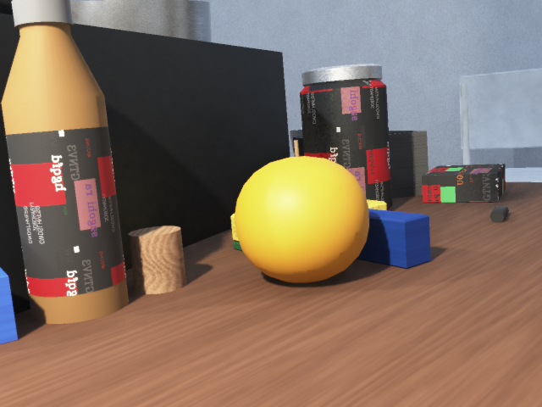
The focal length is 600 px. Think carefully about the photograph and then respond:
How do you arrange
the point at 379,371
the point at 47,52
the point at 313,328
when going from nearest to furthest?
the point at 379,371 < the point at 313,328 < the point at 47,52

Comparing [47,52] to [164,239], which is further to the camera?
[164,239]

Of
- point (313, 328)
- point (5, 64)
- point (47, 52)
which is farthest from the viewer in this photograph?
point (5, 64)

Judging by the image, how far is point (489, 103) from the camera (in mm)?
2439

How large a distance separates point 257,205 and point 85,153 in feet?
0.316

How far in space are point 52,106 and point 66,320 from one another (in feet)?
0.370

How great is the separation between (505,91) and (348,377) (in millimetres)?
2415

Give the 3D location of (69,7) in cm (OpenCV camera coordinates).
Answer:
(-10.9, -10.5, 32.0)

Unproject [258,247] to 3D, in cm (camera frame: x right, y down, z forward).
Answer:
(-0.7, 2.5, 33.6)

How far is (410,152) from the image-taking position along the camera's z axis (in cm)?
66.0

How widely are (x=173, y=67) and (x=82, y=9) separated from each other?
0.105 metres

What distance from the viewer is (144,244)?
357mm

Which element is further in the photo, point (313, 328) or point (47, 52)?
point (47, 52)

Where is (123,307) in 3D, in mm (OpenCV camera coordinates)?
(-84, 59, 339)

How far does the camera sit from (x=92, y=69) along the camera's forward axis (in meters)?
0.399

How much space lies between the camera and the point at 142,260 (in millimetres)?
360

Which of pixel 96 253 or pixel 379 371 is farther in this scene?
pixel 96 253

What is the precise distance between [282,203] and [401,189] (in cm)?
36.6

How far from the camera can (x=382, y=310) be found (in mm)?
299

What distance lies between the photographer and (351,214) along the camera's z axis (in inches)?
13.07

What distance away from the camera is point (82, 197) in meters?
0.315

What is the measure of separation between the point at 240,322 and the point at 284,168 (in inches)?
3.64

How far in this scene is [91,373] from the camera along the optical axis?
0.251 m
